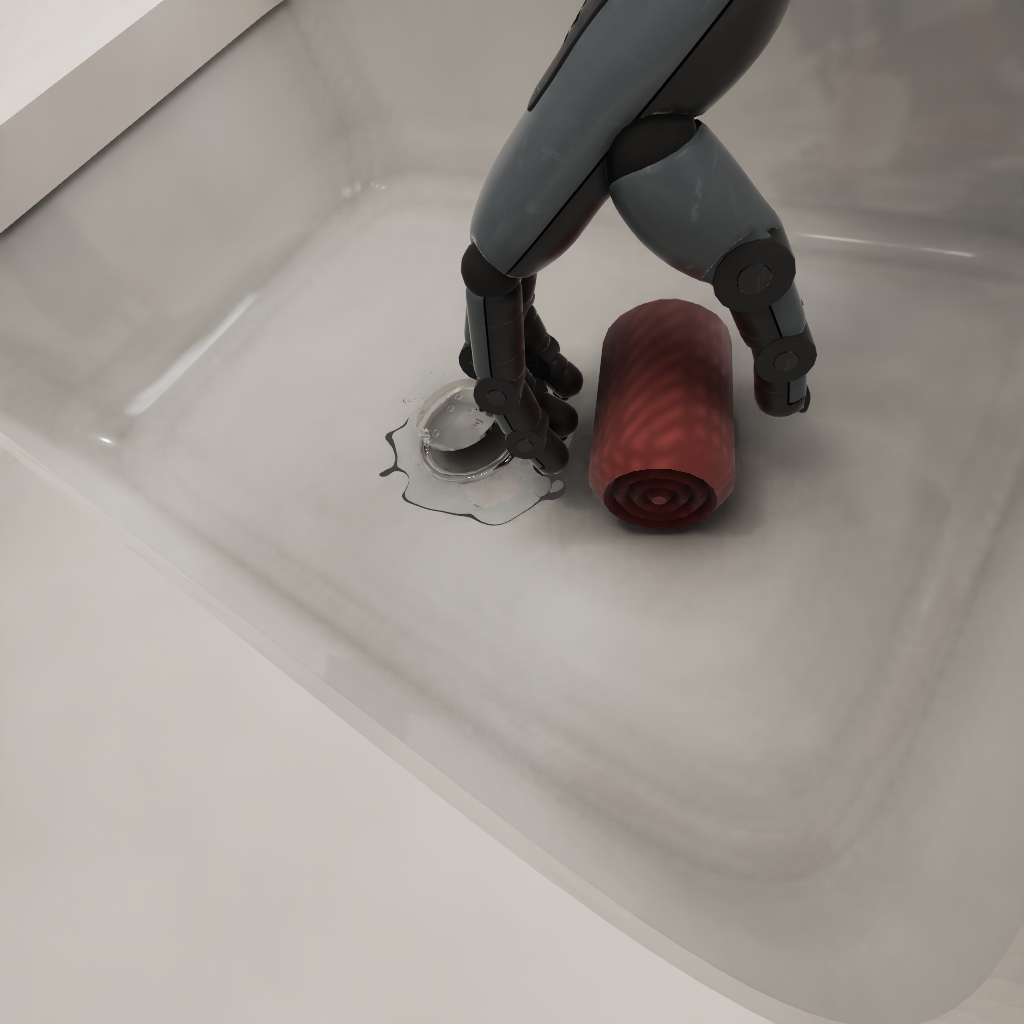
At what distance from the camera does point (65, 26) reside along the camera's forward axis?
1.285ft

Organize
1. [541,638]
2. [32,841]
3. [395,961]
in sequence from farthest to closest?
[541,638], [32,841], [395,961]

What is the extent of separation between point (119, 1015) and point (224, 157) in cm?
44.7

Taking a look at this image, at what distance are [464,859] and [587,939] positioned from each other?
0.052 feet

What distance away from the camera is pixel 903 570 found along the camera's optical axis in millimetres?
224

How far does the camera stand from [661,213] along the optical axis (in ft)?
0.551

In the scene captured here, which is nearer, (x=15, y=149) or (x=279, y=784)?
(x=279, y=784)

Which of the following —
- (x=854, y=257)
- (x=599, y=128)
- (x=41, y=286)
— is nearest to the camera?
(x=599, y=128)

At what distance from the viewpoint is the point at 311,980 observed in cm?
7.3

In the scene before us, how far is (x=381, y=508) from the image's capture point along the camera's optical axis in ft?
1.043

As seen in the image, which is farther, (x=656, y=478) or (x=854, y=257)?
(x=854, y=257)

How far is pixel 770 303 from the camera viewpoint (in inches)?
7.52

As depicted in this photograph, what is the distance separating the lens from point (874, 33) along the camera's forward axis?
0.835 feet

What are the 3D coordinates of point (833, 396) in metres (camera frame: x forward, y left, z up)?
(0.273, -0.135, 0.048)

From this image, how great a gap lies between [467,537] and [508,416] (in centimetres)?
7.2

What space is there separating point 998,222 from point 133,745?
1.146 feet

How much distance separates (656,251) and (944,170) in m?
0.184

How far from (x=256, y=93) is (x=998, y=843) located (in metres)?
0.495

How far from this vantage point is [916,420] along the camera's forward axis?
25.4 centimetres

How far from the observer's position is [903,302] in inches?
11.21

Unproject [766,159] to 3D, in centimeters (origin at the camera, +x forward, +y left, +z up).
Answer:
(31.4, -12.3, 17.0)

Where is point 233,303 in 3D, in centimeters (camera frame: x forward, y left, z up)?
(42.7, 18.3, 13.7)

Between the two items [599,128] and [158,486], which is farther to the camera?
[158,486]
